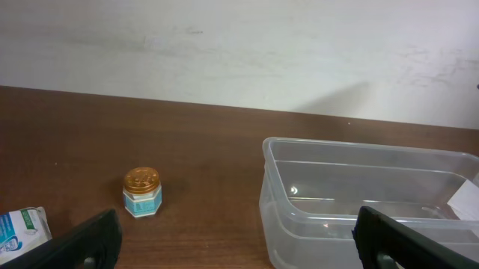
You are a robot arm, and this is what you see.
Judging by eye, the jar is 0.28 m from the camera.
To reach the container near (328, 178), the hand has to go right.
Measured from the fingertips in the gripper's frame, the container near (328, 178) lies 0.13 m to the right, 0.14 m down and 0.22 m forward.
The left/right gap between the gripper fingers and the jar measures 0.11 m to the left.
